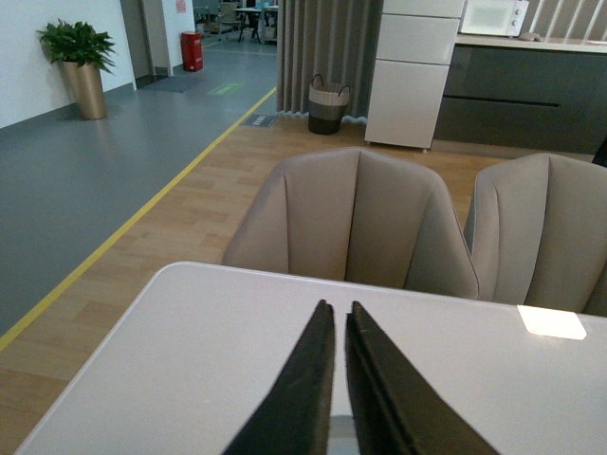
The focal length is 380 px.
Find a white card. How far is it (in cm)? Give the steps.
Pixel: (550, 323)
Opposite edges: (522, 319), (583, 327)
Size in the image = √((583 − 522)² + (327 − 319)²) = 62 px
True size ≈ 9.8 cm
Distance from the camera = focal length × true size / size in the image = 380 × 9.8 / 62 = 60.1 cm
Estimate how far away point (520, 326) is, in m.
0.612
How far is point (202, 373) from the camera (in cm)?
51.7
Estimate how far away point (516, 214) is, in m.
0.776
